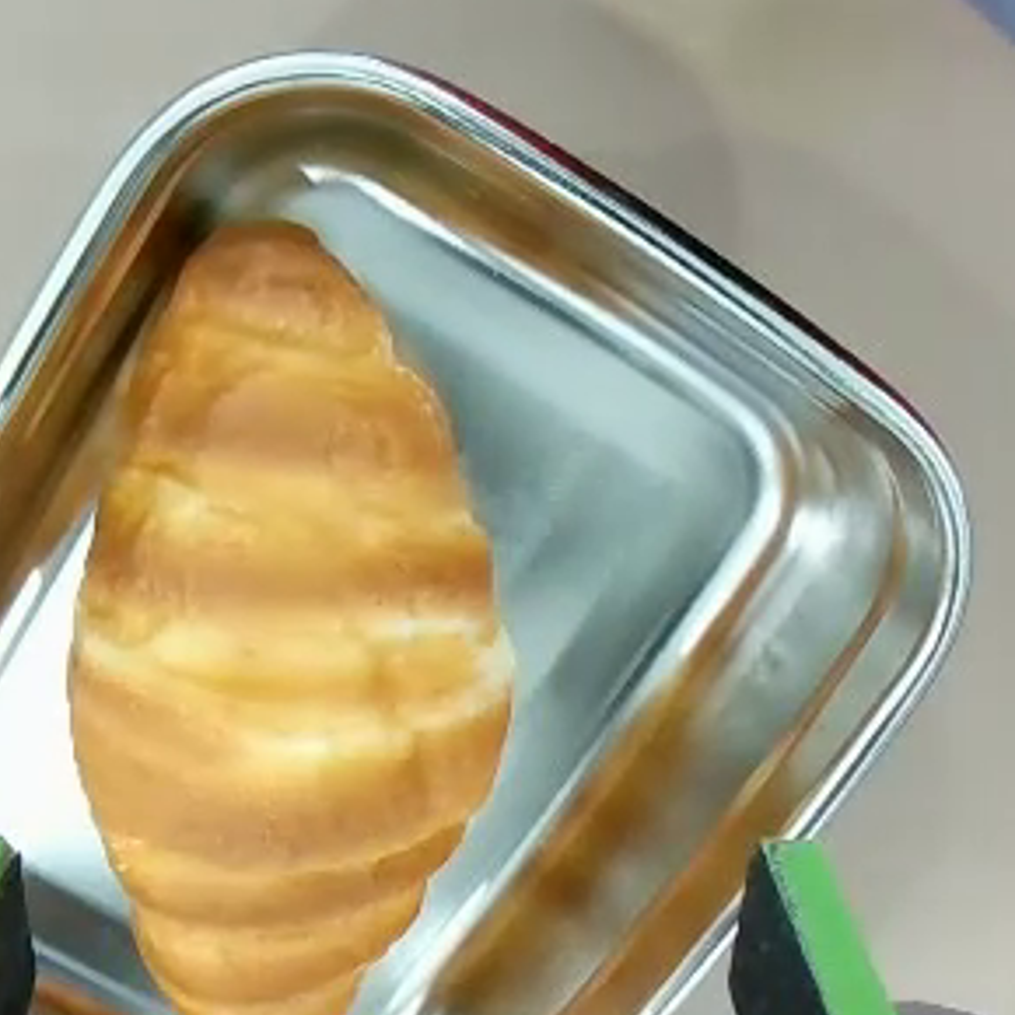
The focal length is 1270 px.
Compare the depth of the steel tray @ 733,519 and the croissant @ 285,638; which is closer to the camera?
croissant

